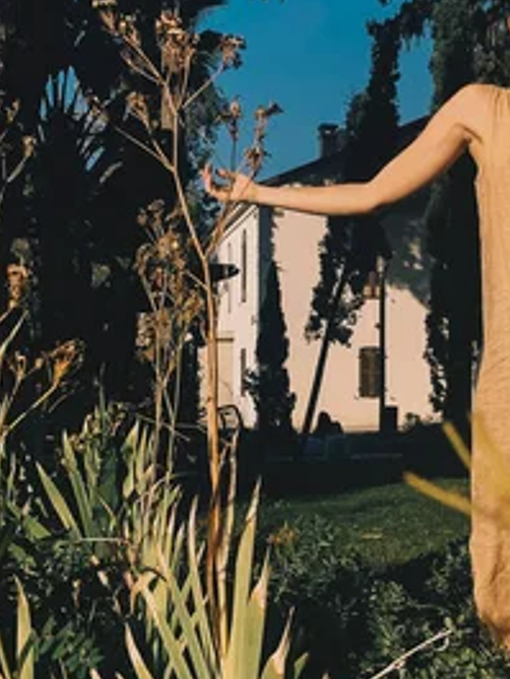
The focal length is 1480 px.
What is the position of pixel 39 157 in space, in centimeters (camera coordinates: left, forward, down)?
(83, 573, -70)

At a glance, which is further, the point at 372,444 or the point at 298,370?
the point at 298,370

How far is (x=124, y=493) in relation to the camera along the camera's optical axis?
3922 mm

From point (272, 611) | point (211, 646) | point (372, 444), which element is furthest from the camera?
point (372, 444)

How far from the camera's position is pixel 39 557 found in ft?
12.0

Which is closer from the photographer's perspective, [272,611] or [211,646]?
[211,646]

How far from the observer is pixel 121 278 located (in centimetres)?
777

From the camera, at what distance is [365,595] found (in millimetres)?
4126

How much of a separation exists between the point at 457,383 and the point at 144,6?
7.57 meters

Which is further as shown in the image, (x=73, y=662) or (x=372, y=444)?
(x=372, y=444)

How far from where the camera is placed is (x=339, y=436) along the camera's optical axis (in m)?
24.4

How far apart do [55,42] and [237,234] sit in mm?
32938

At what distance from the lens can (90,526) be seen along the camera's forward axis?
12.8 feet

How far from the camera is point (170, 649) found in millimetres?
2263

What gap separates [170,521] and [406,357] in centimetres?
3062

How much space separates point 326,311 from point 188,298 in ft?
79.0

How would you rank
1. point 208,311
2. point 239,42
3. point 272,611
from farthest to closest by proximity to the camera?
point 272,611 → point 239,42 → point 208,311

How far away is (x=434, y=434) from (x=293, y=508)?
465 inches

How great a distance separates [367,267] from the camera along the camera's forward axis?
1042 inches

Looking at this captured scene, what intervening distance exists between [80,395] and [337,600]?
1863mm

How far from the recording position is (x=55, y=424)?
5.71 meters

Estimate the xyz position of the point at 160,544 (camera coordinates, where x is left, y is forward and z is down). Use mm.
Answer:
(163, 2617, 354)

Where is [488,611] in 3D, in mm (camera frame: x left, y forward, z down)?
(-595, 3798, 690)
